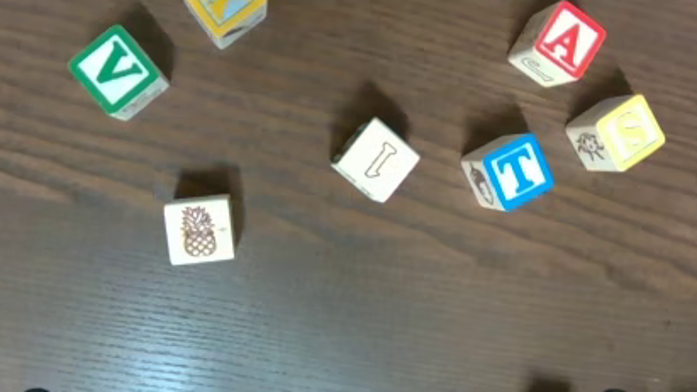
After the pineapple block at 197,218 and the yellow block at 630,129 trade places, the yellow block at 630,129 ends up on which side of where it started in the image, right or left?
Answer: left
Splitting the picture with one vertical line so the yellow block at 630,129 and the pineapple block at 197,218 land on different sides, which side gets the yellow block at 630,129: right or left?
Answer: right
